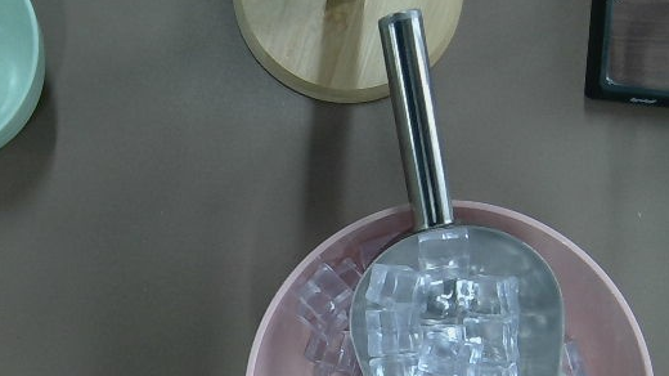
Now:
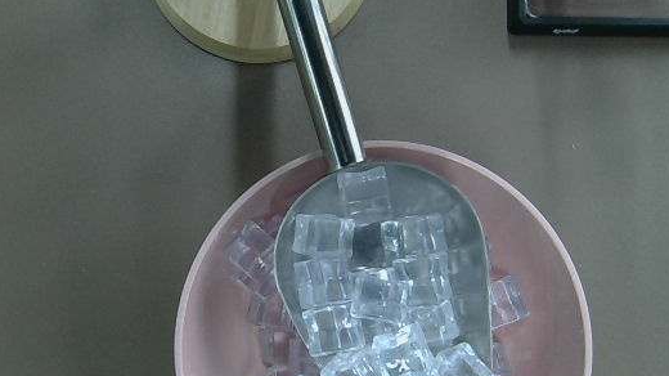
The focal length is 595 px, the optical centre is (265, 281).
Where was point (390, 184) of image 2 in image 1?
[471, 245]
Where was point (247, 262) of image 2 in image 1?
[318, 303]
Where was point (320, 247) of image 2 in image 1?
[394, 298]
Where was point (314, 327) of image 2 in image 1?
out of view
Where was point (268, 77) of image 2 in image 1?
[343, 118]
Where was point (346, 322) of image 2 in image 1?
[413, 374]
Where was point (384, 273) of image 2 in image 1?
[454, 330]
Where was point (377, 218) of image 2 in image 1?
[452, 275]
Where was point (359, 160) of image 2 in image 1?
[447, 221]
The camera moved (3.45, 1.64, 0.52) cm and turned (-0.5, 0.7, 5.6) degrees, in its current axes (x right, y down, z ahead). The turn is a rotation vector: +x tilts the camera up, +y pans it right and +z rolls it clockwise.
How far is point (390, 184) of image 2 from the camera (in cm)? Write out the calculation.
Same point in image 1: (471, 245)
Lens distortion: small
Without the rotation = (471, 245) rotated by (0.5, -0.7, -5.6) degrees = (458, 220)
Parallax in x = 458 - 390 = 68 px
Pixels from centre = 458 - 265 = 193 px
Depth = (focal length * move right - pixels from centre * move ahead) / parallax = (595 * 3.45 - 193 * 0.52) / 68 = (2052.75 - 100.36) / 68 = 1952.39 / 68 = 28.7 cm
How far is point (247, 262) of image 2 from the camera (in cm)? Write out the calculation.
Same point in image 1: (318, 303)
Lens distortion: small
Without the rotation = (318, 303) rotated by (0.5, -0.7, -5.6) degrees = (312, 293)
Parallax in x = 312 - 247 = 65 px
Pixels from centre = 312 - 265 = 47 px
Depth = (focal length * move right - pixels from centre * move ahead) / parallax = (595 * 3.45 - 47 * 0.52) / 65 = (2052.75 - 24.44) / 65 = 2028.31 / 65 = 31.2 cm
